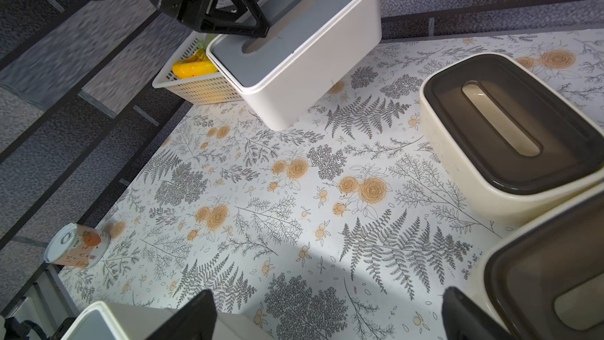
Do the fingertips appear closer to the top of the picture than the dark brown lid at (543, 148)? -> no
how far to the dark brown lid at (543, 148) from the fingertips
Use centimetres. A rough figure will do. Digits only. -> 26
